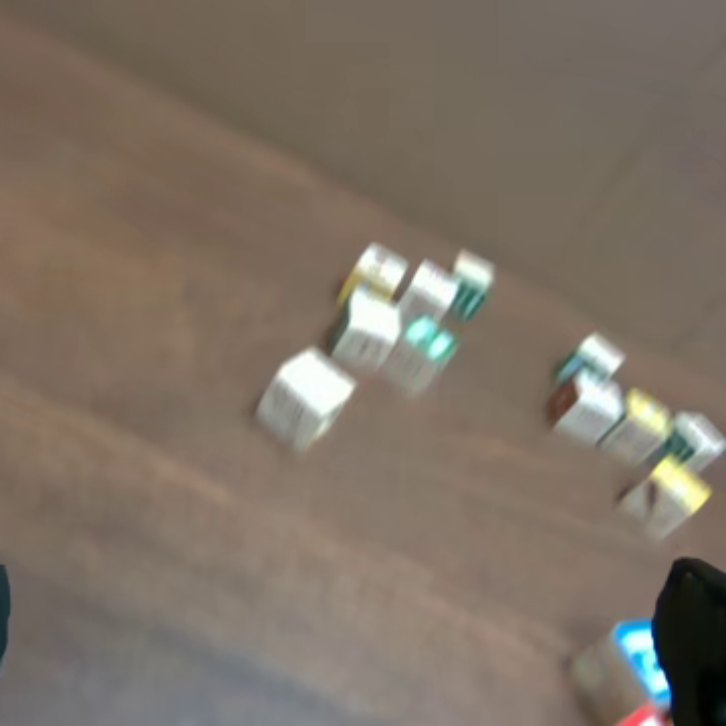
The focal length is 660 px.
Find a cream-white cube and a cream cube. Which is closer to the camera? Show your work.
Cream-white cube: at (311, 390), depth ≈ 30.3 cm
Cream cube: at (583, 404), depth ≈ 41.4 cm
Compare the depths: 30.3 < 41.4
Closer: cream-white cube
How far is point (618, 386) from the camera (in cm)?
51.4
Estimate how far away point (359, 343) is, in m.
0.377
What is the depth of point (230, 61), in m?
0.566
